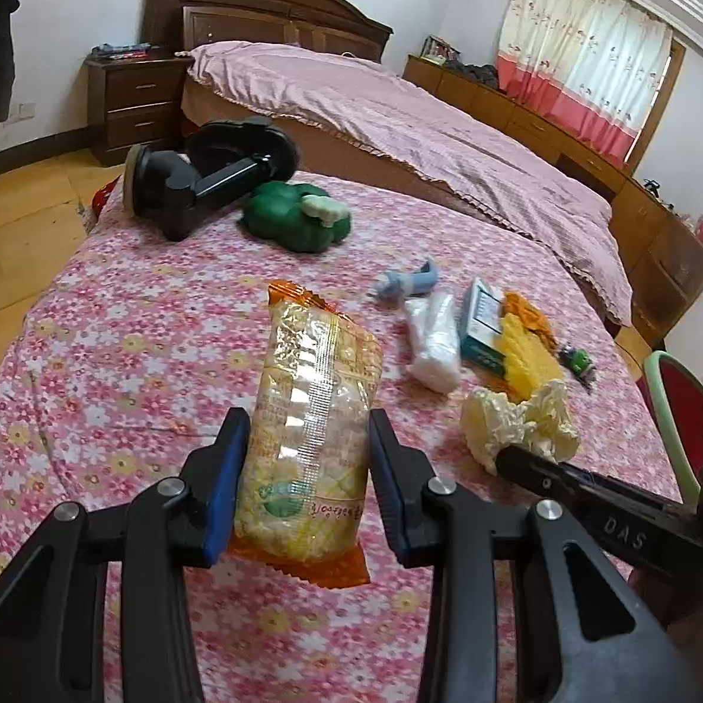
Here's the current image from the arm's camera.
15 cm wide hole, the green toy pass or not
True or false?

true

Which has the larger distance to the camera, the green-white box or the yellow snack packet? Reply in plain English.

The green-white box is further.

Find the depth of the green toy. Reply in plain English.

I'd estimate 27.9 cm.

